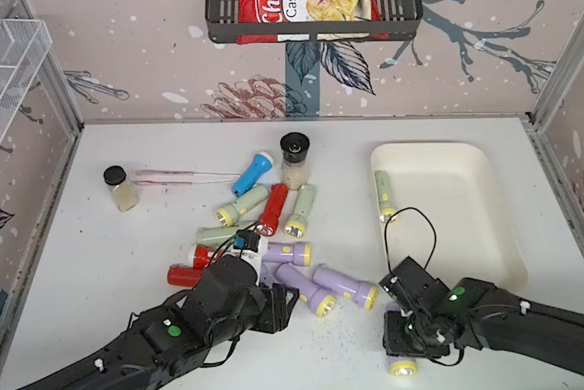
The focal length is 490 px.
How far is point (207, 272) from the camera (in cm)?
60.4
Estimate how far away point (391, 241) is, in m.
1.001
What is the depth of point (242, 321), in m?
0.676
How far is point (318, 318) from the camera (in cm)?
89.4
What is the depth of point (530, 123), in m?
1.263
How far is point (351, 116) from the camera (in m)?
1.268
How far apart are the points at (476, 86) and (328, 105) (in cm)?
36.9
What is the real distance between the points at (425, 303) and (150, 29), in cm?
80.6
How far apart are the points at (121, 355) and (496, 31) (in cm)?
100.5
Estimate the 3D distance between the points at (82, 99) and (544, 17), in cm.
109.8
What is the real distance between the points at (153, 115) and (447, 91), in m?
0.757
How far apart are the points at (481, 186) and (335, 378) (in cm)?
53.4
